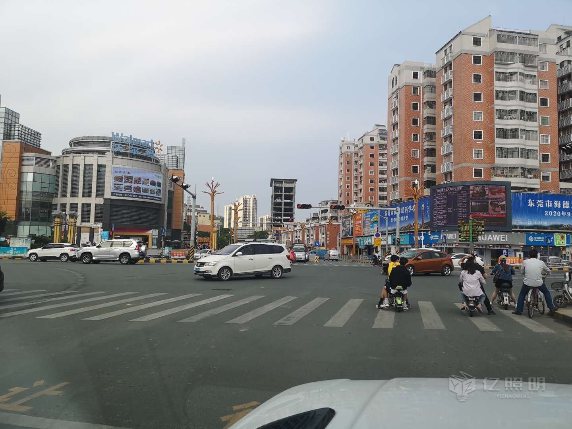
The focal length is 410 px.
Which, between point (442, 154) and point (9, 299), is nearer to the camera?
point (9, 299)

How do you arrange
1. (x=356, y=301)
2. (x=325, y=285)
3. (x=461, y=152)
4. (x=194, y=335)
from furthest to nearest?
1. (x=461, y=152)
2. (x=325, y=285)
3. (x=356, y=301)
4. (x=194, y=335)

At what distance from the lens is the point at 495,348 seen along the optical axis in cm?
656

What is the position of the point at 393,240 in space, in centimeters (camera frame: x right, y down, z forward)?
(1662, 398, 6431)

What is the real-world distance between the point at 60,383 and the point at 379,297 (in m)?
10.3

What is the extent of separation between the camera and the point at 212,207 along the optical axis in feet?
134

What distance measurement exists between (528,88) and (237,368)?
56970 mm

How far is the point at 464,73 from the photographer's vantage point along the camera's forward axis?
2020 inches

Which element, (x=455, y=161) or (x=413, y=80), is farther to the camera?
(x=413, y=80)

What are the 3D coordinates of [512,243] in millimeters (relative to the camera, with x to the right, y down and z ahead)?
(25390, 3277, 46500)

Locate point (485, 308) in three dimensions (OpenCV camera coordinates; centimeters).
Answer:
(556, 262, 1155)

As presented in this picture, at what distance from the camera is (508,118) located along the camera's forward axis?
5003cm

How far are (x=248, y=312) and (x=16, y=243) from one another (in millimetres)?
41250

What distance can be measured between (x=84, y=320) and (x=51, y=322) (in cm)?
59

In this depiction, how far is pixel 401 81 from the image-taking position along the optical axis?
212ft

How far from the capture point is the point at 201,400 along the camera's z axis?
4.18 m

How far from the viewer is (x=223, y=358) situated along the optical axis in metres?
5.74

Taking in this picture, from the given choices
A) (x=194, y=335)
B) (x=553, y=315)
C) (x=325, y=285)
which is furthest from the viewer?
(x=325, y=285)

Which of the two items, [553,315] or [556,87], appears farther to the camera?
[556,87]

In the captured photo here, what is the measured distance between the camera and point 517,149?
1944 inches

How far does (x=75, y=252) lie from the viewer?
3284 centimetres

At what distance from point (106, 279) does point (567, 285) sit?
650 inches

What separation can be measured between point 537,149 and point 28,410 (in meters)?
57.6
